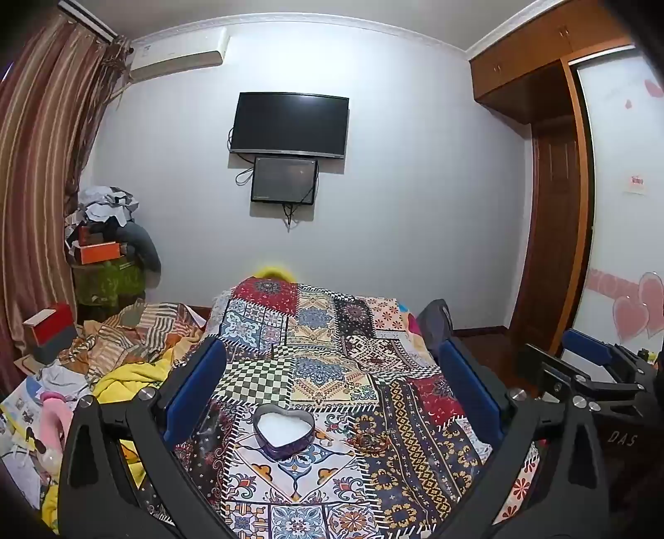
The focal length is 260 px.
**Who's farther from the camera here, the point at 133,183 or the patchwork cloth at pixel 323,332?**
the point at 133,183

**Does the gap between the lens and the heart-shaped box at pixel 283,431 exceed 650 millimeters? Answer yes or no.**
no

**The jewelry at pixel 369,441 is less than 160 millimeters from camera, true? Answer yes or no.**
no

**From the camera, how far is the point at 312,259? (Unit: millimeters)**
1674 millimeters

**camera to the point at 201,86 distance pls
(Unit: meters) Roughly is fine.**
1.29 meters

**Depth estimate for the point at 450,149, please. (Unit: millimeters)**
1607 millimeters

